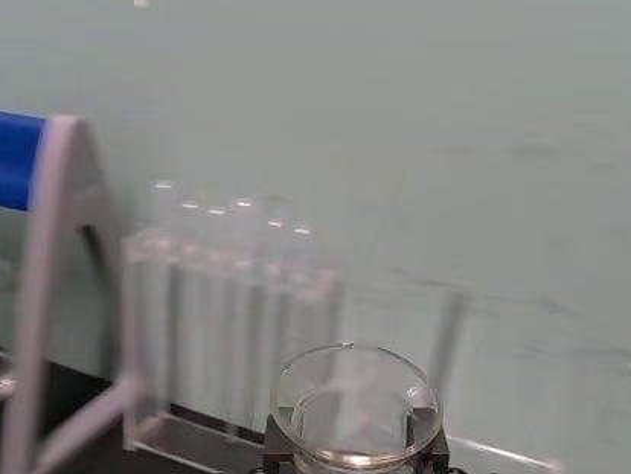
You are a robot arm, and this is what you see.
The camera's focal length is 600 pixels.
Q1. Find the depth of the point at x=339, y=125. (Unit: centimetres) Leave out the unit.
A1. 43.9

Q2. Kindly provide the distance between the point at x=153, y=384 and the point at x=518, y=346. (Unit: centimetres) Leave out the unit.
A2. 30.0

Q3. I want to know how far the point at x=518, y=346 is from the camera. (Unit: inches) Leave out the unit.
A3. 17.0

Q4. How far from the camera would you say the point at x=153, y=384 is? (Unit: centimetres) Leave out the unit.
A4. 51.1

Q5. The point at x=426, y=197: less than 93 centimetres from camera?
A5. yes

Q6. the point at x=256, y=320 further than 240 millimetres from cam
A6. yes

